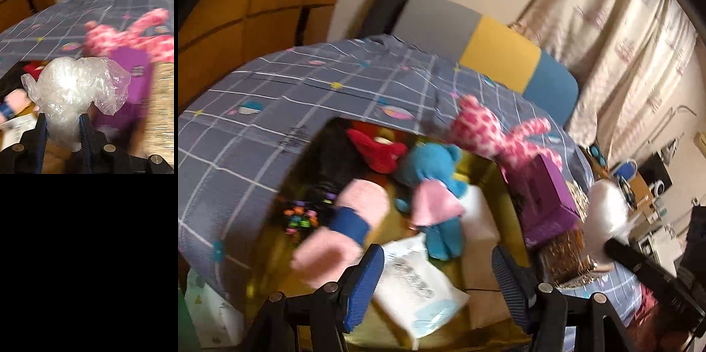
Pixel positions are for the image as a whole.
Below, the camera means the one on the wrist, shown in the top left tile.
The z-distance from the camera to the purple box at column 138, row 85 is 185 millimetres.
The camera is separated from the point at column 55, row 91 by 120 millimetres.
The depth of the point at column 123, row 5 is 670 millimetres.
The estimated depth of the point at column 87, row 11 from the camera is 685 millimetres.
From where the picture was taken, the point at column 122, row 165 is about 69 millimetres away.
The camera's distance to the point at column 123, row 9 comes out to 653 millimetres.
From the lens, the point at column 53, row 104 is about 116 millimetres away.
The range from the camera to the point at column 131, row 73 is 197 millimetres.
